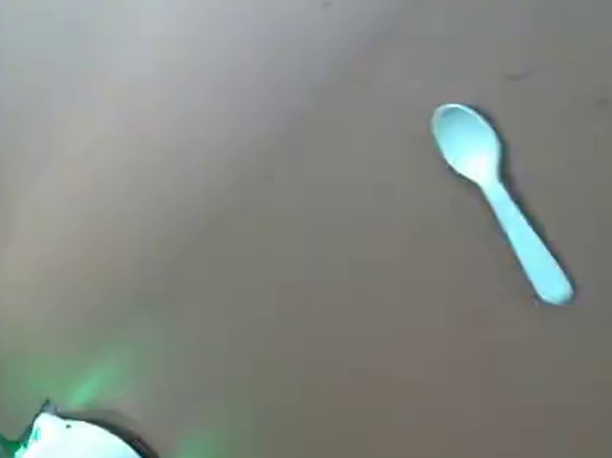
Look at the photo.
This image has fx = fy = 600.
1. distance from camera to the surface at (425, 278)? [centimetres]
42.3
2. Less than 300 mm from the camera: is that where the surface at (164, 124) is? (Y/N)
N
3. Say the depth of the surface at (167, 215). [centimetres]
48.5
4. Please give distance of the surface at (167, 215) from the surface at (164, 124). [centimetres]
7.6
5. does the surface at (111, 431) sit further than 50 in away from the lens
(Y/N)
N
